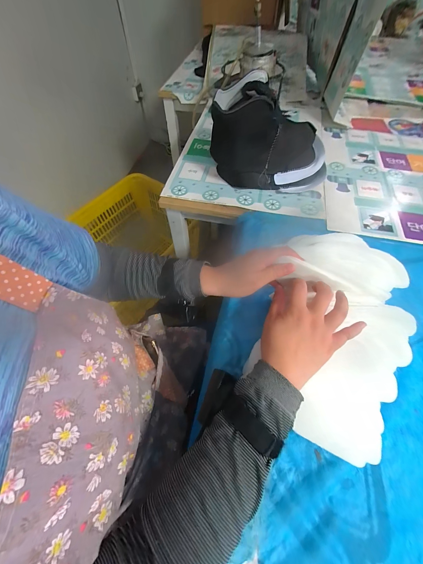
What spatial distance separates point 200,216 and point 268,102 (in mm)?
270

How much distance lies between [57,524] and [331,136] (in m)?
1.00

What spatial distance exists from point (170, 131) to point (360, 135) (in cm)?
81.3

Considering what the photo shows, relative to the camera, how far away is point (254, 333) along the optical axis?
37.0 centimetres

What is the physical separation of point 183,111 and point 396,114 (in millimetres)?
802

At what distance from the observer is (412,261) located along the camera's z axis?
1.475 feet

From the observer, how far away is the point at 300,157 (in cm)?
55.1

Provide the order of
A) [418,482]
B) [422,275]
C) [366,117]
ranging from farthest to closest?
[366,117], [422,275], [418,482]

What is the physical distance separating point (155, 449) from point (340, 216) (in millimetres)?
605

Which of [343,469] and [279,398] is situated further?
[343,469]

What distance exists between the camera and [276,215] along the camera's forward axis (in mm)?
523

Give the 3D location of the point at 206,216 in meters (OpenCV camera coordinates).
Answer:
(-0.012, -0.167, 0.564)

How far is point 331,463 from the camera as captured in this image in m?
0.28

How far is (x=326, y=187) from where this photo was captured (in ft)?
1.86

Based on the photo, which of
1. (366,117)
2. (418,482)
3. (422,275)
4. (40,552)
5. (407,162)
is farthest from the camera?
(366,117)

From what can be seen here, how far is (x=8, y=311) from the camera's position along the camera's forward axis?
0.580 feet

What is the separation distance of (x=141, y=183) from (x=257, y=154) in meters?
0.92

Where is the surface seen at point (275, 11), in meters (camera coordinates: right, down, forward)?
(0.324, -1.361, 1.113)

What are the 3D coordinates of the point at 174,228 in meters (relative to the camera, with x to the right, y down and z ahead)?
(-0.106, -0.156, 0.646)

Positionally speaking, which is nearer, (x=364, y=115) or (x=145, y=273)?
(x=145, y=273)

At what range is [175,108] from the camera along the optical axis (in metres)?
0.94

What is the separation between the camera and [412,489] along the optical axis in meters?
0.28
